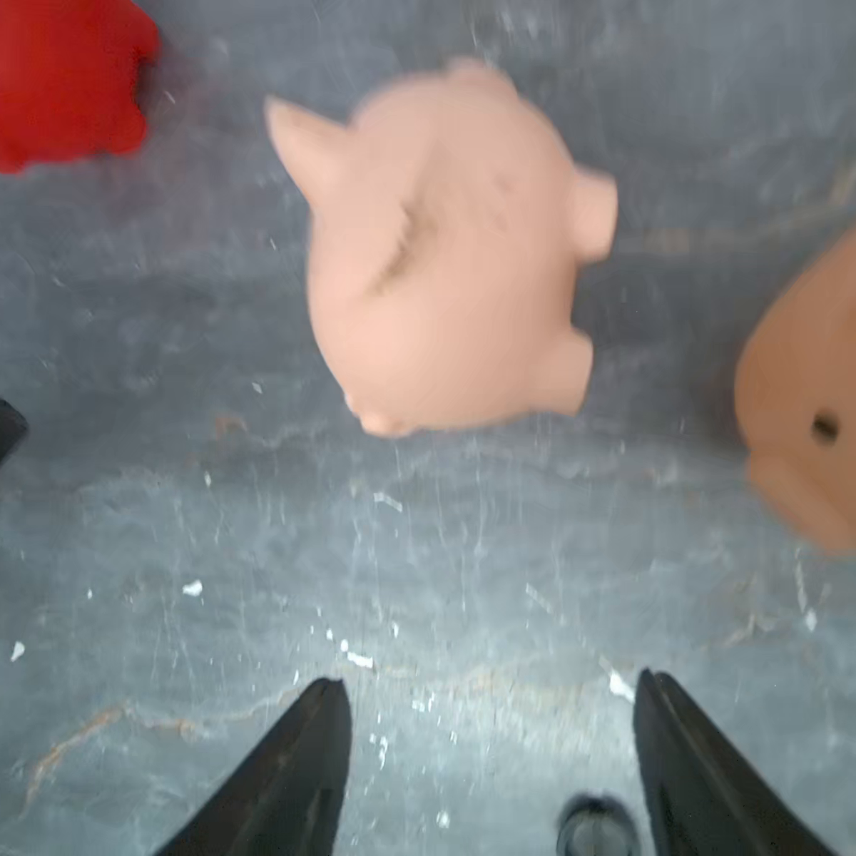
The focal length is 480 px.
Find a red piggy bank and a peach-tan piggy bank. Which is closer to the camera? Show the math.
Red piggy bank: pixel (13, 78), depth ≈ 20.8 cm
Peach-tan piggy bank: pixel (460, 218), depth ≈ 14.0 cm
Depths: 14.0 < 20.8
Answer: peach-tan piggy bank
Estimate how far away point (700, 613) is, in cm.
21.2
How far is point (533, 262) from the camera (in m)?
0.14
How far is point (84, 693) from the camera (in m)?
0.26
